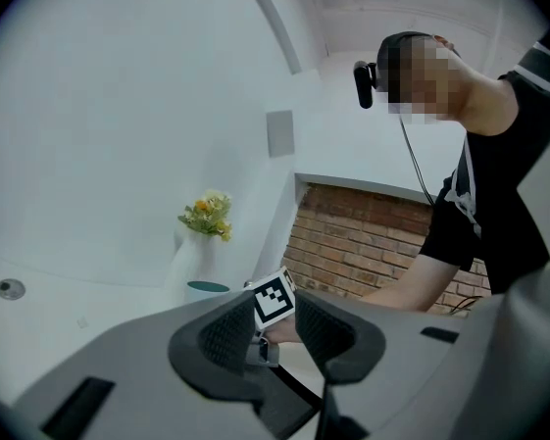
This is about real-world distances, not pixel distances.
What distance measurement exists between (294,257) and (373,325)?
70.6 cm

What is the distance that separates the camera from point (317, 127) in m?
0.771

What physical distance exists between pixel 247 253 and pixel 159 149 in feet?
1.655

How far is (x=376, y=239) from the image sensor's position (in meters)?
0.607

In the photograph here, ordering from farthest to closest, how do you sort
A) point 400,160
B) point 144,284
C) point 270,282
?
point 400,160
point 144,284
point 270,282

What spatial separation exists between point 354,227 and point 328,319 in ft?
2.278

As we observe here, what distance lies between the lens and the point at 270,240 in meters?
0.663

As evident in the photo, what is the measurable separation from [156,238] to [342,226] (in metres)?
0.759

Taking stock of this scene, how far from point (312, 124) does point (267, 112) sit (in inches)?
11.89

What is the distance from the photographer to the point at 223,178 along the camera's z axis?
0.549m

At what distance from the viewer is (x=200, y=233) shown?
365 mm

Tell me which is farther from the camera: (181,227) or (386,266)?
(386,266)

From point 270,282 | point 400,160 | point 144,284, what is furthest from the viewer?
point 400,160

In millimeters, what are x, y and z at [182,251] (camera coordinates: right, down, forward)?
(-248, 84, 357)

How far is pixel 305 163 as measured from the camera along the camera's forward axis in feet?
2.389

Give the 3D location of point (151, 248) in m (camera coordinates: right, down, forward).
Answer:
(-0.362, 0.082, 0.356)

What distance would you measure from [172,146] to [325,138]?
2.368ft

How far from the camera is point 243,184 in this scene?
65.1cm

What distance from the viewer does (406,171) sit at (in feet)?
1.677

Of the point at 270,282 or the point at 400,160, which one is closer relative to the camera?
the point at 270,282

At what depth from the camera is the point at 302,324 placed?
9.8 centimetres

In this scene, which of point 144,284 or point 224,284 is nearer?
point 144,284

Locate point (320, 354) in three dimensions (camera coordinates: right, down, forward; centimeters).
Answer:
(3.1, 9.2, 7.8)
